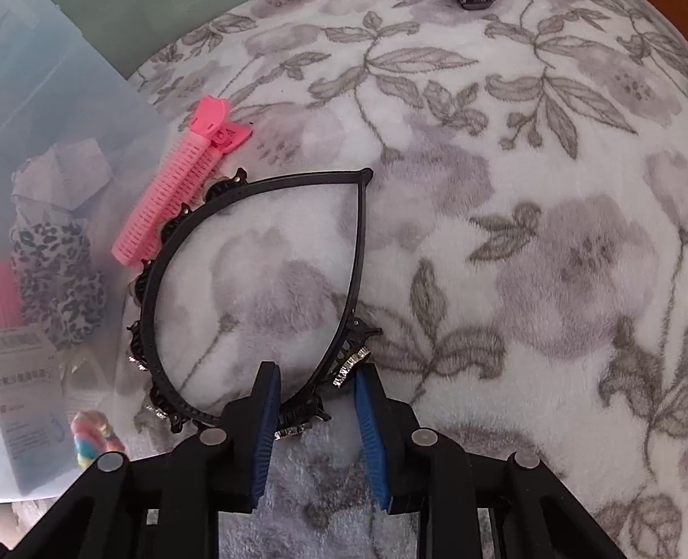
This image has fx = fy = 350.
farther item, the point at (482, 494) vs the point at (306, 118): the point at (306, 118)
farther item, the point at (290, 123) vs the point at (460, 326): the point at (290, 123)
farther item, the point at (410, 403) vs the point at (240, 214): the point at (240, 214)
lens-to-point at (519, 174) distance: 4.9 inches
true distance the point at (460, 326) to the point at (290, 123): 5.3 inches
